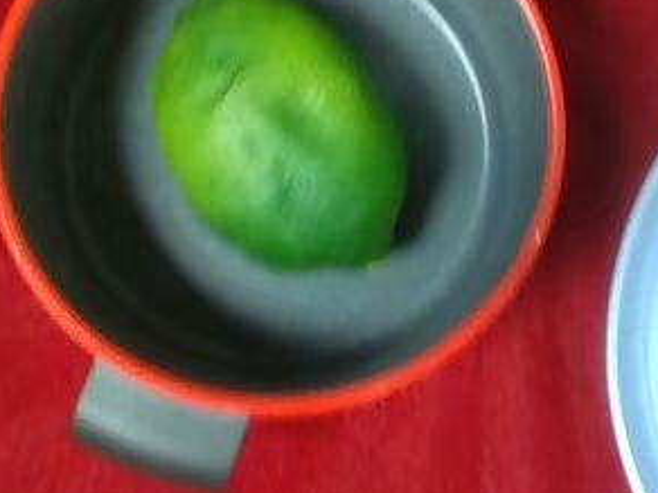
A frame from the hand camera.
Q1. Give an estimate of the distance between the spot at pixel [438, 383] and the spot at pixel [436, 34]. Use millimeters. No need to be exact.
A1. 104

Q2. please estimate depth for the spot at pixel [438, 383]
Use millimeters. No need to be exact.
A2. 410

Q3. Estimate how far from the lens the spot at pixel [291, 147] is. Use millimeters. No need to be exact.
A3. 342

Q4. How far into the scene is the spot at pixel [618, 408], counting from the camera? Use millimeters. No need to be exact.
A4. 387

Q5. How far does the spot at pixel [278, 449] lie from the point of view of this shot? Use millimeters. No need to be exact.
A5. 408

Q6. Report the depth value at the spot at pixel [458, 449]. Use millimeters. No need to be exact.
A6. 411

